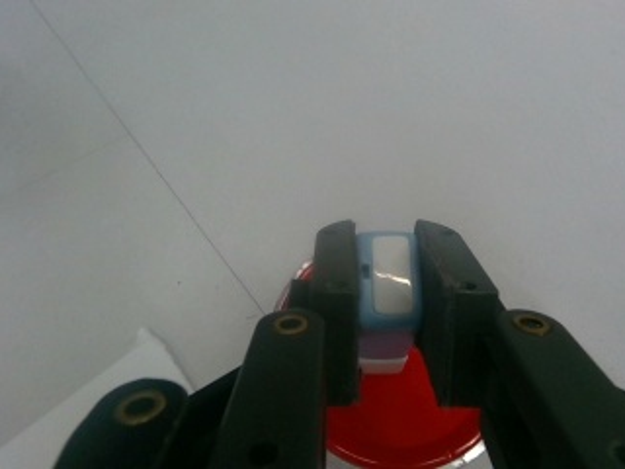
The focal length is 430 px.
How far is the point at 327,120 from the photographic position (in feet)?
0.662

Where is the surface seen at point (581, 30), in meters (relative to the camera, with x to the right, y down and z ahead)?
(0.153, -0.116, 0.228)

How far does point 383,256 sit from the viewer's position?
94 mm

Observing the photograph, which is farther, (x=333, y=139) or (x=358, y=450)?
(x=333, y=139)

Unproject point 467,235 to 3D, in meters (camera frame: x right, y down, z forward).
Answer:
(0.063, 0.000, 0.166)

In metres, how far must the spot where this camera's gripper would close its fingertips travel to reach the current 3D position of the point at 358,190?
0.074

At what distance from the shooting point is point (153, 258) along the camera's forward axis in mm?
170

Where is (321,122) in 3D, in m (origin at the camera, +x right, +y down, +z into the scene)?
(0.005, -0.053, 0.201)

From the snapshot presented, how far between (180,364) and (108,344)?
2.7cm

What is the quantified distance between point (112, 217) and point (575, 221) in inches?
7.51

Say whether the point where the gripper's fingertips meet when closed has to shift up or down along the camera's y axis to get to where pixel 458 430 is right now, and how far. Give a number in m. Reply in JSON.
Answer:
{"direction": "down", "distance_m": 0.048}

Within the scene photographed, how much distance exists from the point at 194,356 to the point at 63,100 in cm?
15.0

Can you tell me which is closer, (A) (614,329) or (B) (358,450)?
(B) (358,450)

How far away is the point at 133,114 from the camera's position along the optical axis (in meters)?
0.209

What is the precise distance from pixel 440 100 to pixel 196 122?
118 millimetres

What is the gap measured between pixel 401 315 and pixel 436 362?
12mm

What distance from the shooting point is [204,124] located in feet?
0.669

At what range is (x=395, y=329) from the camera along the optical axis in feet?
0.290

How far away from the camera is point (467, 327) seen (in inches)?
2.86

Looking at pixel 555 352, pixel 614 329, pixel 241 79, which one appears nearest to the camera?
pixel 555 352

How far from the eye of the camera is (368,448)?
119 millimetres

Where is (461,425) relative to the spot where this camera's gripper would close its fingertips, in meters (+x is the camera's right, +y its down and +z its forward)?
(0.026, 0.047, 0.009)

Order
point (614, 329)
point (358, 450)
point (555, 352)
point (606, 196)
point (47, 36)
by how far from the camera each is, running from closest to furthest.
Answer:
point (555, 352) < point (358, 450) < point (614, 329) < point (606, 196) < point (47, 36)

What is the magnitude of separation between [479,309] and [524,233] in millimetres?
110

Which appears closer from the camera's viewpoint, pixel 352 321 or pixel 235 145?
pixel 352 321

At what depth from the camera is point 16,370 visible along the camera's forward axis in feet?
0.496

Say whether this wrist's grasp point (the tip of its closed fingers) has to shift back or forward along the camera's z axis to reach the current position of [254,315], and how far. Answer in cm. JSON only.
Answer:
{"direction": "forward", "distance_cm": 4.4}
